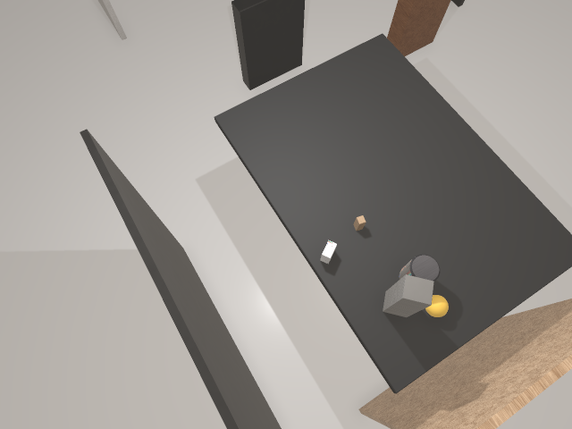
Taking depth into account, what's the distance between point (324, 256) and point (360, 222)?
13.6 centimeters

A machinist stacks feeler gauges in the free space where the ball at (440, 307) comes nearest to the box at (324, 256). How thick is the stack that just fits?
26.6 centimeters

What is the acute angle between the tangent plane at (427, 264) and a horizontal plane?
0 degrees

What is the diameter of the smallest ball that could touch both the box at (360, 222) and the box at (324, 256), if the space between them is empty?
8.5 centimeters

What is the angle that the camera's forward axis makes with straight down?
22 degrees

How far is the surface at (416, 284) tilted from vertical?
90 degrees

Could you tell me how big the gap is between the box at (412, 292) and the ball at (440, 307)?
3.6 centimeters

